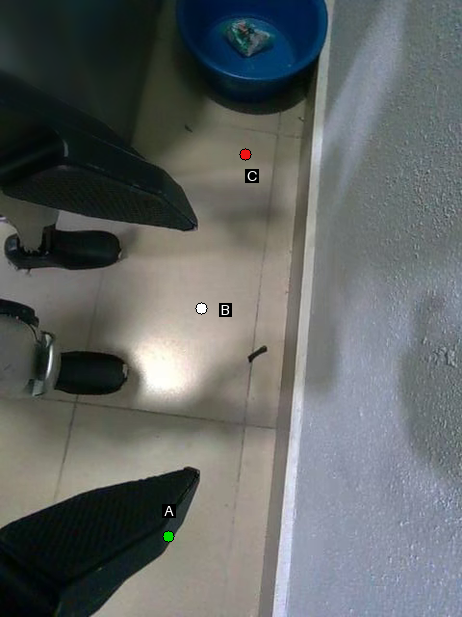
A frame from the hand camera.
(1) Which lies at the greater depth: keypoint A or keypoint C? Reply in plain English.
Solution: Keypoint C is the more distant one.
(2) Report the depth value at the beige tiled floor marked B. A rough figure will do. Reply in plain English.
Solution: 72cm.
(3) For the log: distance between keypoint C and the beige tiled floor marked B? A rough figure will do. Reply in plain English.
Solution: It comes to 34cm.
